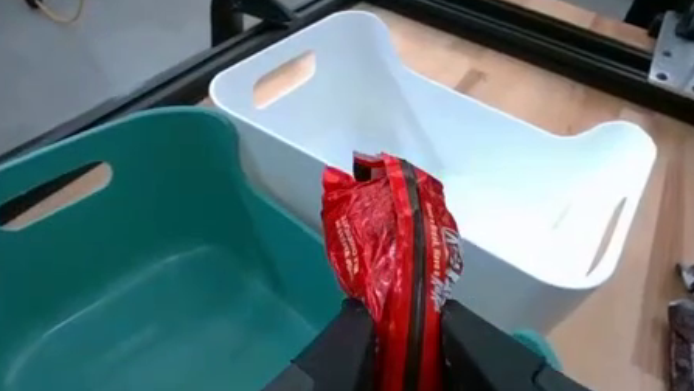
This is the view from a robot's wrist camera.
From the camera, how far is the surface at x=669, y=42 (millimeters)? It's about 485 millimeters away.
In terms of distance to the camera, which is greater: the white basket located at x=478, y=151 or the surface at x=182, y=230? Probably the white basket located at x=478, y=151.
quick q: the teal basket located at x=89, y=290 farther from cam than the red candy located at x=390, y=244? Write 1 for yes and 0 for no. 1
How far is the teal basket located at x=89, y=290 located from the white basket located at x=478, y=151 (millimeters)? They're about 231 millimeters apart.
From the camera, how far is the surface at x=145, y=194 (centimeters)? 23.1 centimeters from the camera.
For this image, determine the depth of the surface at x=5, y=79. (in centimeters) 179.4 centimeters, roughly.
